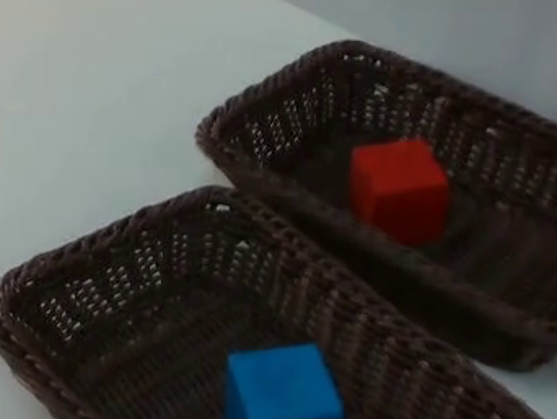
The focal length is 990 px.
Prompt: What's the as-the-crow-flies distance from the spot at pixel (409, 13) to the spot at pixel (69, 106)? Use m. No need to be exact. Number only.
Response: 0.30

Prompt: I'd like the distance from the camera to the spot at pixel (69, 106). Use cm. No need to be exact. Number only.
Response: 79

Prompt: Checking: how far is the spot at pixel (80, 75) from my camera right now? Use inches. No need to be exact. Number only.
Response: 33

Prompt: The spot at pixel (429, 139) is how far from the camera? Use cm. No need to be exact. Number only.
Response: 74

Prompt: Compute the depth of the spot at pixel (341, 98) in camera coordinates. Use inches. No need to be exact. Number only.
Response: 30

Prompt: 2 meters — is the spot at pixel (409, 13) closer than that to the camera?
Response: Yes

